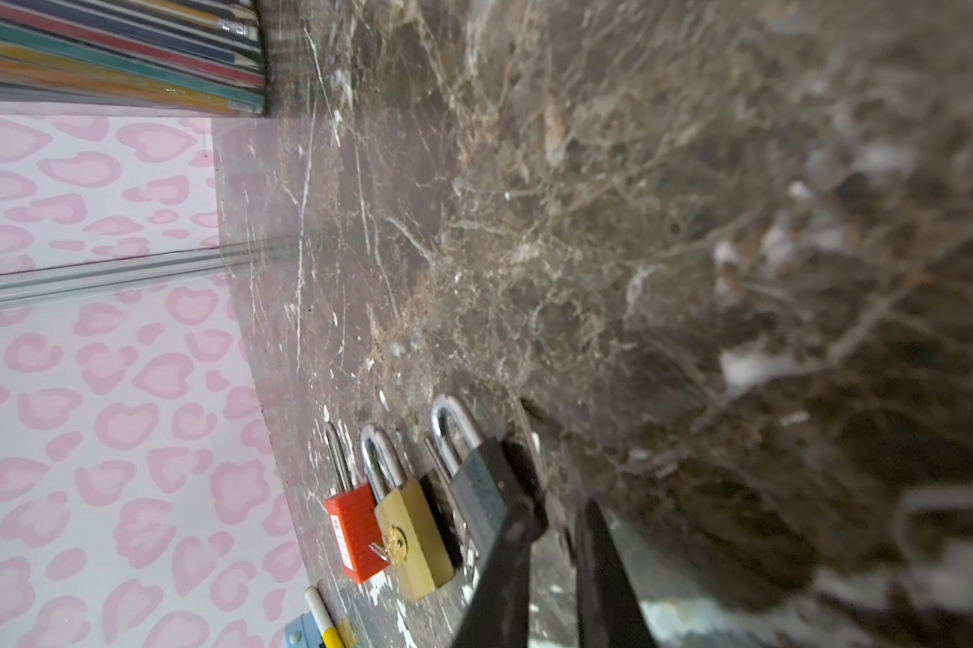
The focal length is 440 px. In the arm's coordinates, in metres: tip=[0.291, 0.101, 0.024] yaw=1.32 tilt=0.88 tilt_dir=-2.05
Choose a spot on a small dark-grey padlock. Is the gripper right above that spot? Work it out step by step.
Small dark-grey padlock: at (485, 490)
Spot straight below the gripper: (593, 491)
Gap right in the image ≈ -0.031 m
Gap up in the image ≈ -0.013 m
Image right, in the arm's axes = (cos(yaw), sin(yaw)) = (cos(1.32), sin(1.32)) = (0.248, 0.969)
Image up, in the arm's axes = (-sin(yaw), cos(yaw)) = (-0.969, 0.248)
Move = gap right × image right + gap up × image up = -0.031 × (0.248, 0.969) + (-0.013) × (-0.969, 0.248) = (0.005, -0.033) m
New position = tip + move = (0.291, 0.101) + (0.005, -0.033) = (0.296, 0.068) m
Length of the move = √(0.005² + (-0.033)²) = 0.033 m
Lined up (within 0.02 m)? 0.033 ≥ 0.02, so no
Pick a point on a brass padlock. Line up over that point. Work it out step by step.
Brass padlock: at (416, 552)
Spot straight below the gripper: (593, 491)
Gap right in the image ≈ -0.079 m
Gap up in the image ≈ -0.071 m
Image right, in the arm's axes = (cos(yaw), sin(yaw)) = (cos(1.32), sin(1.32)) = (0.248, 0.969)
Image up, in the arm's axes = (-sin(yaw), cos(yaw)) = (-0.969, 0.248)
Move = gap right × image right + gap up × image up = -0.079 × (0.248, 0.969) + (-0.071) × (-0.969, 0.248) = (0.049, -0.094) m
New position = tip + move = (0.291, 0.101) + (0.049, -0.094) = (0.340, 0.007) m
Length of the move = √(0.049² + (-0.094)²) = 0.106 m
Lined up already (within 0.02 m)? 0.106 ≥ 0.02, so no
